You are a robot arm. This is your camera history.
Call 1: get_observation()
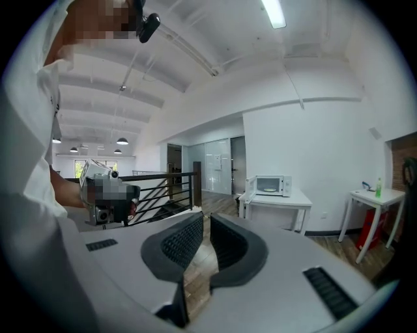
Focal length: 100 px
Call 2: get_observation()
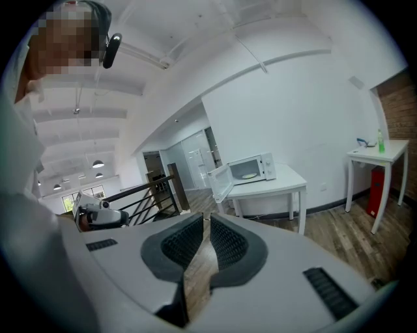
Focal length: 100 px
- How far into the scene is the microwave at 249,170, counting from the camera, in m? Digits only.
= 0.97
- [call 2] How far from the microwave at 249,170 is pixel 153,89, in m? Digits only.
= 3.00
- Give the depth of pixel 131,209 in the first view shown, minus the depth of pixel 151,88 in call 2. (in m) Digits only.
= -1.89
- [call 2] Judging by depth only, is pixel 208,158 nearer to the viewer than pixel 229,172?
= no
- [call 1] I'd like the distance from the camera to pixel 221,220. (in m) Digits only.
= 0.09
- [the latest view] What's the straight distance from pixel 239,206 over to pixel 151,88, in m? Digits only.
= 3.51
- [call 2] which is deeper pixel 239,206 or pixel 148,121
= pixel 148,121
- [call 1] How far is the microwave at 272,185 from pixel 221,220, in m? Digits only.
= 1.33
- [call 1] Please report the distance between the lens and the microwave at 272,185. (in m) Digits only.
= 1.12
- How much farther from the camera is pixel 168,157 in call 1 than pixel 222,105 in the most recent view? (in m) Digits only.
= 3.49
